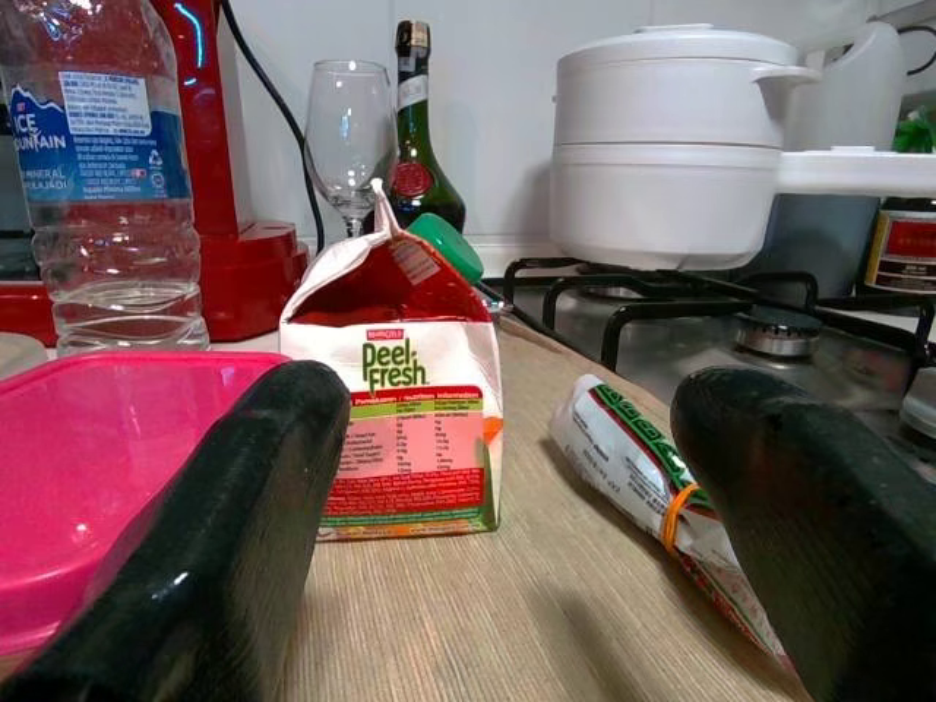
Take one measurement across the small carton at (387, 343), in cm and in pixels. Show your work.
Real size ≈ 9.2 cm
Edges: (375, 227), (409, 534)
Size in pixels = √((409 - 375)² + (534 - 227)²) = 309 px
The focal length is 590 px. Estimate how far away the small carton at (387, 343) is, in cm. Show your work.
Distance from the camera = focal length · real size / size in pixels = 590 · 9.2 / 309 = 17.6 cm
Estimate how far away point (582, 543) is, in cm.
18.5
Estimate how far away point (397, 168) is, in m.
0.52
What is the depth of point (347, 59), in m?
0.57
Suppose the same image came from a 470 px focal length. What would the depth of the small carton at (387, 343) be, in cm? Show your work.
Distance from the camera = focal length · real size / size in pixels = 470 · 9.2 / 309 = 14.0 cm
